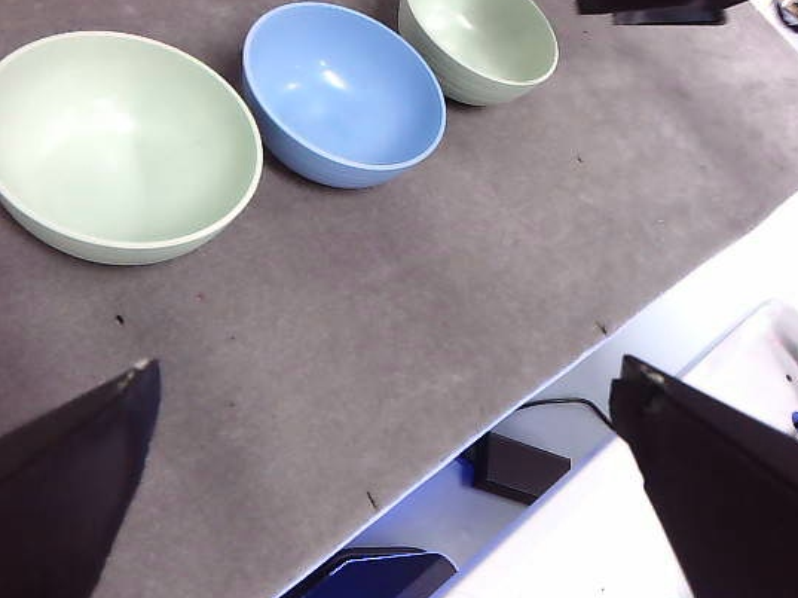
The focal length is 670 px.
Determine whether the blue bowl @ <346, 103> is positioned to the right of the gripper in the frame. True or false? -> false
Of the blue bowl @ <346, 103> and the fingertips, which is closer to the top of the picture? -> the blue bowl @ <346, 103>
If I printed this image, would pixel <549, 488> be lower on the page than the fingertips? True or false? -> true
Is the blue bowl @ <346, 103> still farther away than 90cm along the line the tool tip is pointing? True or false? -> false
